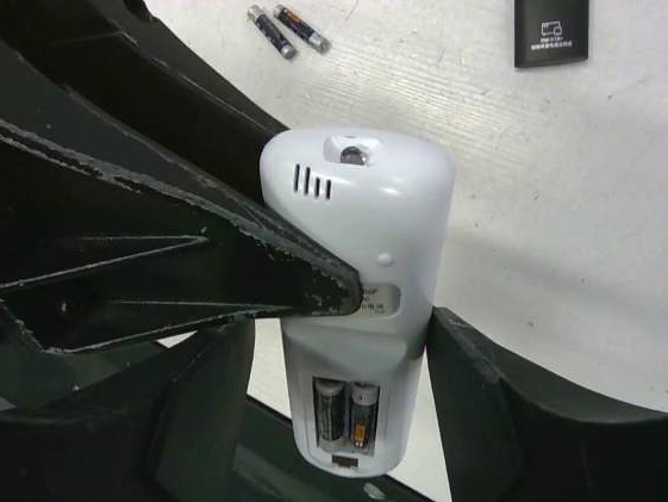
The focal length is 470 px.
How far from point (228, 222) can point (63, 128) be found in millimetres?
34

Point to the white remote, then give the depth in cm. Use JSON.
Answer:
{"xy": [356, 227], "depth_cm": 10.1}

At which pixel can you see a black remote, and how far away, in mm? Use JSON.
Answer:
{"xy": [551, 17], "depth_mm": 258}

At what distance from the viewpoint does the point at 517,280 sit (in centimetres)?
29.2

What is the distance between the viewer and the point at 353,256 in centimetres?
10.5

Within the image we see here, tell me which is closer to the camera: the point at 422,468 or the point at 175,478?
the point at 175,478

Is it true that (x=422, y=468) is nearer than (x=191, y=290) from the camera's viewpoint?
No

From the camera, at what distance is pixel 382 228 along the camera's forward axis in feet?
0.330

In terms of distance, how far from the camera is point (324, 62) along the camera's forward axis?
0.318 metres

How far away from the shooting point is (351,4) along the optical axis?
1.007ft

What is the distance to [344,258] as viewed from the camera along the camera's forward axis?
0.352 ft

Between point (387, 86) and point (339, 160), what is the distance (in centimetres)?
22.4

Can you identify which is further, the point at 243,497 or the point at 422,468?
the point at 243,497

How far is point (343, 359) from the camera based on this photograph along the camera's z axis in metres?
0.132

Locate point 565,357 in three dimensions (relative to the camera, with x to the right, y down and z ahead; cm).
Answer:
(14.5, 6.7, 28.8)

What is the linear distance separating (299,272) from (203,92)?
5.0 centimetres

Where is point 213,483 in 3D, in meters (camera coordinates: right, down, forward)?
(-0.027, 0.051, 0.103)

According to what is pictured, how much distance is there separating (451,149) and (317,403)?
0.204 m

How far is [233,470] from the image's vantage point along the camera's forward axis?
37.9 centimetres
